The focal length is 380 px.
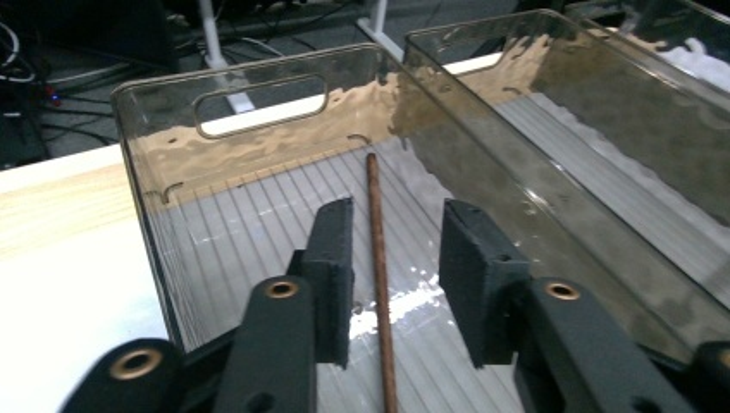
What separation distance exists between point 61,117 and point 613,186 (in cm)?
153.1

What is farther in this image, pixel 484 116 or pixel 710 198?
pixel 710 198

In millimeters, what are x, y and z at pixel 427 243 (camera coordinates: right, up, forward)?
(39, -23, 235)

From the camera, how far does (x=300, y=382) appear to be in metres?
0.050

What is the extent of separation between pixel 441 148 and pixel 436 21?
1961 millimetres

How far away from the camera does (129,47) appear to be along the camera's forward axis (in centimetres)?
122.2

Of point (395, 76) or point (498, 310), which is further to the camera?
point (395, 76)

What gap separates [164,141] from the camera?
21.6cm

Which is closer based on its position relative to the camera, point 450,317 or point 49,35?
point 450,317

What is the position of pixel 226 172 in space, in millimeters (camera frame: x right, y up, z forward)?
(-93, 22, 249)

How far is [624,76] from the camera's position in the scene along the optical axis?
28.4 centimetres

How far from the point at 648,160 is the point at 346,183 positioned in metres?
0.242

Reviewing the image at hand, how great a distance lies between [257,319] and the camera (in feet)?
0.204

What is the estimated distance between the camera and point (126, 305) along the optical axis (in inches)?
7.57

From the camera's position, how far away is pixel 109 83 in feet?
4.399

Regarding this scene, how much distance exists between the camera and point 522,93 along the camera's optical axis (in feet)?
1.183

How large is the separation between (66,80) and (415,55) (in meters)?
1.513

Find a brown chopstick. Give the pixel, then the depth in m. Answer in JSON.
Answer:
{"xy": [379, 258], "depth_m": 0.220}
